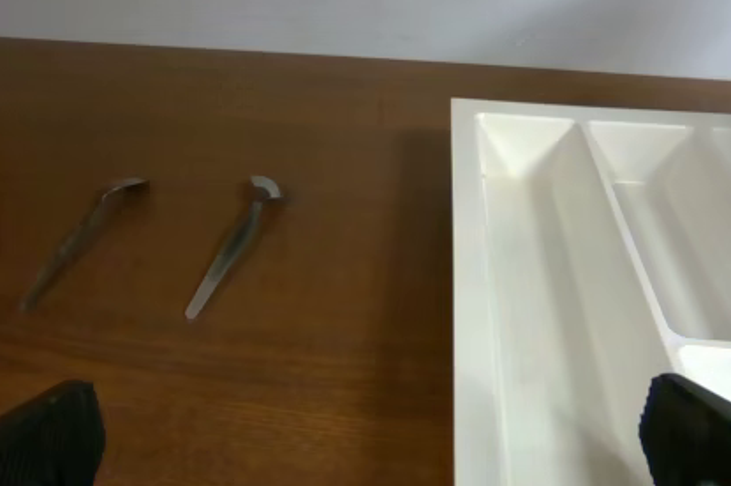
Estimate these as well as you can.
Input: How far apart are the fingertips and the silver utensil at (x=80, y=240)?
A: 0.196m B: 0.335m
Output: B
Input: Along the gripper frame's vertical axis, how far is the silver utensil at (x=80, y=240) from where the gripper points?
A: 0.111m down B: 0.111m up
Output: A
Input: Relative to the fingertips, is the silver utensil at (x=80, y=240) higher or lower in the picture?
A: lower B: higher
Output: B
